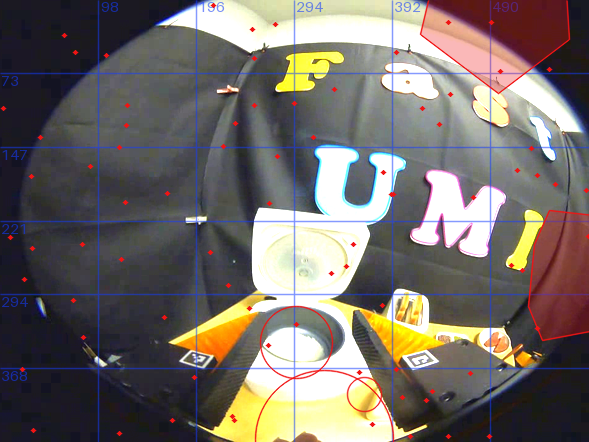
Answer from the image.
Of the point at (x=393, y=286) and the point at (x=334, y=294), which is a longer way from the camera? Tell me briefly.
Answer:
Farther: the point at (x=393, y=286)
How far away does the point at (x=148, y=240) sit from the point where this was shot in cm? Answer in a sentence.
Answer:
I'd say 63.0 centimetres.
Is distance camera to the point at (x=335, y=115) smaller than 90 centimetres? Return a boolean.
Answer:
True
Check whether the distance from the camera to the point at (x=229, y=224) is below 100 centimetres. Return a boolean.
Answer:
True
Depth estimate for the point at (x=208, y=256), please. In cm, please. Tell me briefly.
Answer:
Approximately 86.4 centimetres.
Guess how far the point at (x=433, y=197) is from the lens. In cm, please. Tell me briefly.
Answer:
About 54.6 centimetres from the camera.
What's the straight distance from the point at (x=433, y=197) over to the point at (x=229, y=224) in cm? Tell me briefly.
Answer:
Somewhere around 82.8 centimetres.
